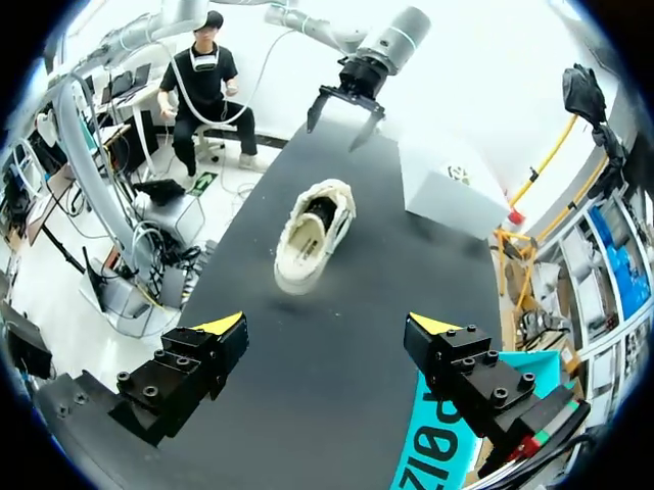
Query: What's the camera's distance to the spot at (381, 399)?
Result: 270 mm
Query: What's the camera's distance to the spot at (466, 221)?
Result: 504 mm
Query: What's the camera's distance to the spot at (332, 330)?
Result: 329 mm
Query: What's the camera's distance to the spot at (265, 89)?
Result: 1406 mm
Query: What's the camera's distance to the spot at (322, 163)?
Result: 571 mm
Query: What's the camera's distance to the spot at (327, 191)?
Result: 391 mm
